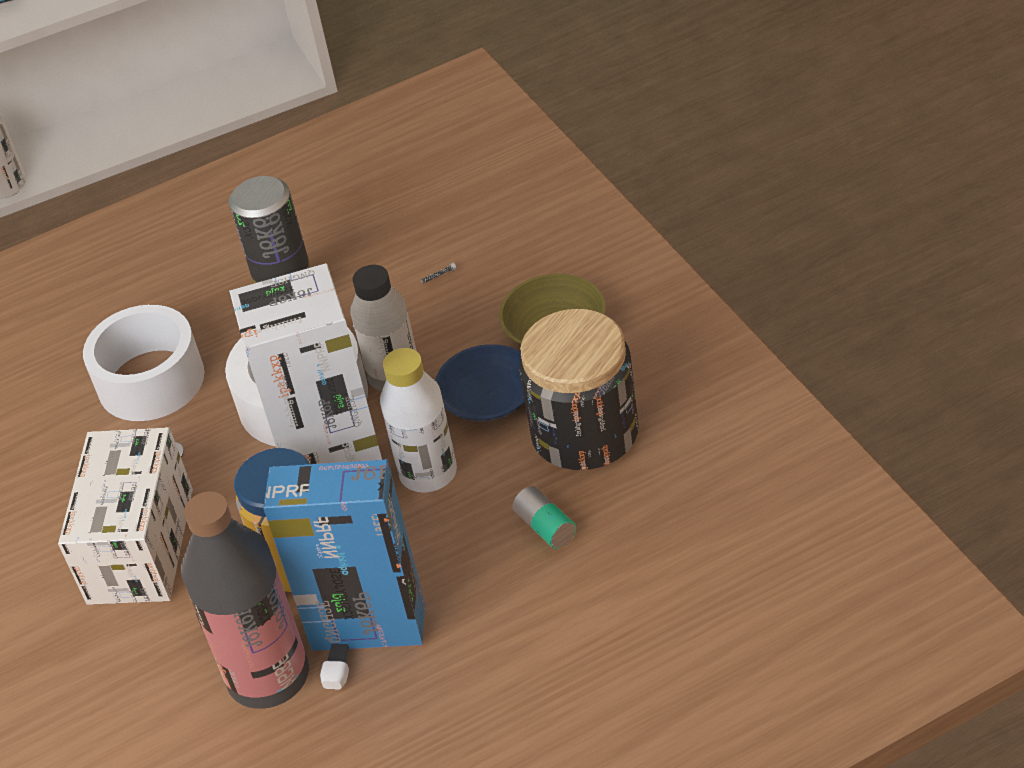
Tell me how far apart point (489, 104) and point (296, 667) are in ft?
2.290

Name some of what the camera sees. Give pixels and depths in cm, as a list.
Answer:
- bottle [416,423]: 149.2 cm
- box [346,553]: 136.6 cm

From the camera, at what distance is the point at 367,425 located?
1496 mm

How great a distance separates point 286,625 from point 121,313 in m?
0.416

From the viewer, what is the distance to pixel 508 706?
1398 millimetres

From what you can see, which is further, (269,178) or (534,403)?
(269,178)

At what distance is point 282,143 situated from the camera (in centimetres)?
189.2

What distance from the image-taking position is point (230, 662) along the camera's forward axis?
54.51 inches

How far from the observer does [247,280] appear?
1758 mm

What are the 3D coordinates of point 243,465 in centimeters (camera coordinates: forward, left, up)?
(144.9, 20.5, -6.2)

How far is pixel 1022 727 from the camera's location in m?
2.277

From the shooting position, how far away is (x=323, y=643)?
144.7 cm

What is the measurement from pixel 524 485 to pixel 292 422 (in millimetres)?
201

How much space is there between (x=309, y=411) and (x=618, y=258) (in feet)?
1.241

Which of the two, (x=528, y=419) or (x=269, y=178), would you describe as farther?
(x=269, y=178)

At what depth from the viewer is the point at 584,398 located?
1.481 metres

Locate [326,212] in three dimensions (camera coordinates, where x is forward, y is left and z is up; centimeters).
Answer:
(181.1, 17.7, 16.3)

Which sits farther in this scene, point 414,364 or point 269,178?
point 269,178
